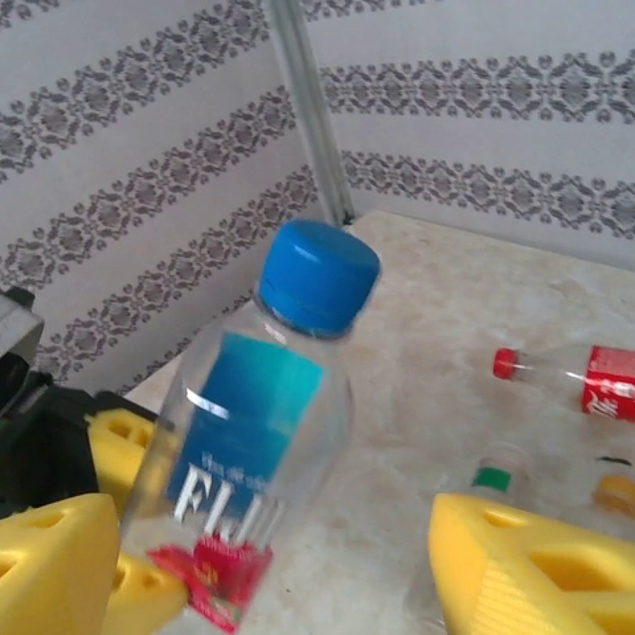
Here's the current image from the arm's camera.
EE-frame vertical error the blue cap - 0.027 metres up.
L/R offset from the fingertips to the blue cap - 0.012 metres right.
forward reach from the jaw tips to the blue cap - 0.054 metres.
